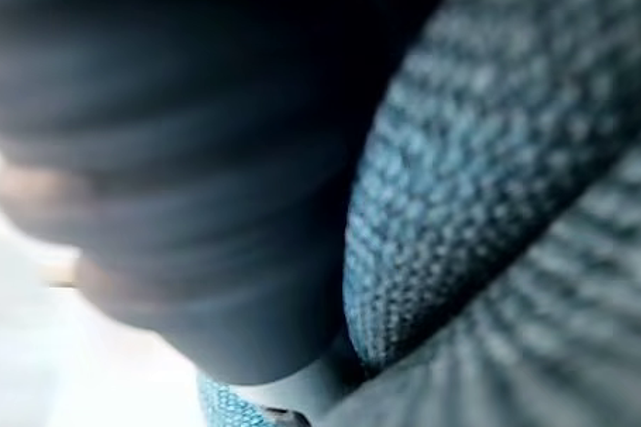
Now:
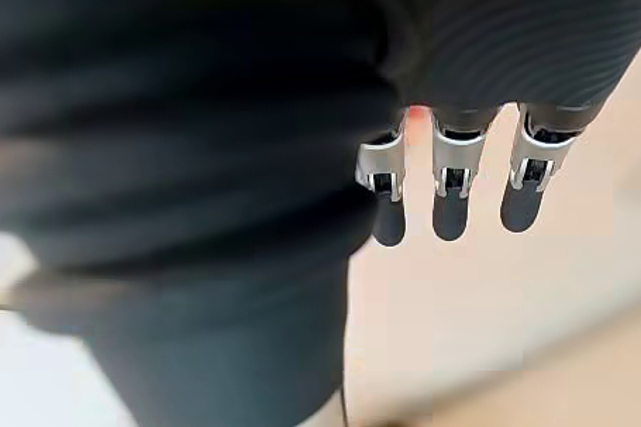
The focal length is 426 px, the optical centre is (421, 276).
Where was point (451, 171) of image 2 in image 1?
moved
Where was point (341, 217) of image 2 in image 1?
on the gripper
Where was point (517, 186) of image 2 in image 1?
moved
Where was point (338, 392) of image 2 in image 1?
on the gripper
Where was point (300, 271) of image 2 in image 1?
on the gripper
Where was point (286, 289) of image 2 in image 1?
on the gripper
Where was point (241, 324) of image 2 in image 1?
on the gripper
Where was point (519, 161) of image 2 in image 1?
moved
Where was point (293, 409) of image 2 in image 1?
on the gripper
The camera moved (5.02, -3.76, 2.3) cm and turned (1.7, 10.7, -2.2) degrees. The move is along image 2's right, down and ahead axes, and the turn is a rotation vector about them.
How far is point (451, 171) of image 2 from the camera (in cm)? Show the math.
In image 1: it moved, so can't triangulate
Depth by eye ≈ 16.0 cm
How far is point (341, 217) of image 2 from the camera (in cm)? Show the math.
In image 1: it moves with the camera, so can't triangulate
Depth by eye ≈ 5.7 cm
